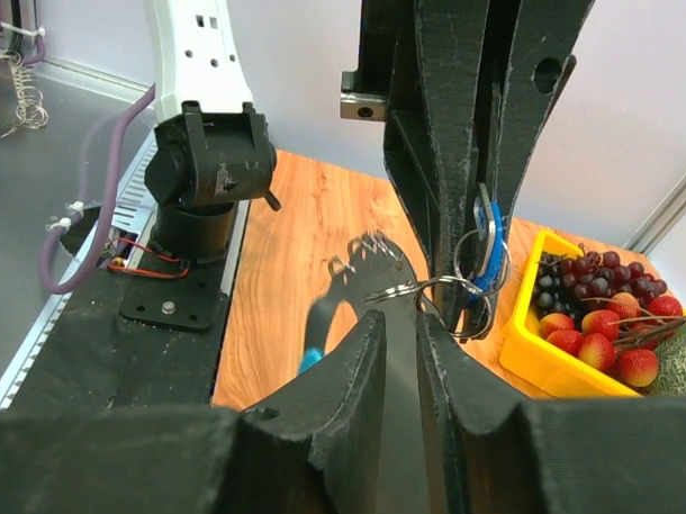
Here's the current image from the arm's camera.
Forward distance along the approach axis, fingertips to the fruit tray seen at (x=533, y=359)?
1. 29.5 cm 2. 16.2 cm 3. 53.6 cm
2.
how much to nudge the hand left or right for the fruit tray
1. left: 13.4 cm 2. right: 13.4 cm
2.
